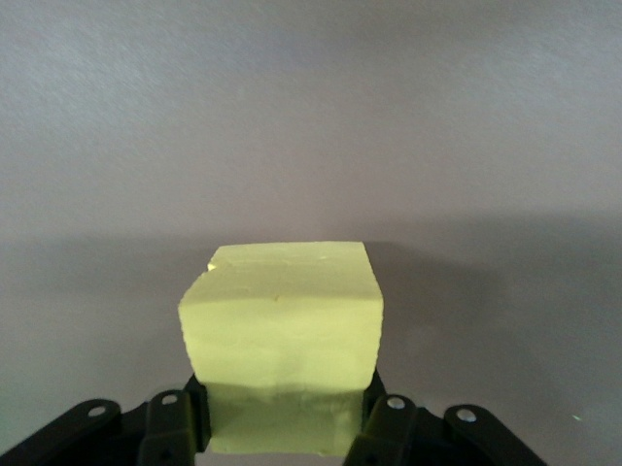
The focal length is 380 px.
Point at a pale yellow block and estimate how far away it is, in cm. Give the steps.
Pixel: (282, 319)
Edges: (187, 348), (377, 348)
Span in pixels = 377 - 187 = 190 px
Actual span ≈ 5.8 cm
Depth = focal length · actual span / span in pixels = 380 · 5.8 / 190 = 11.6 cm
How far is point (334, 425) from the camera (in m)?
0.121
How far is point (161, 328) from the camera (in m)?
0.204
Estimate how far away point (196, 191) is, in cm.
18.6
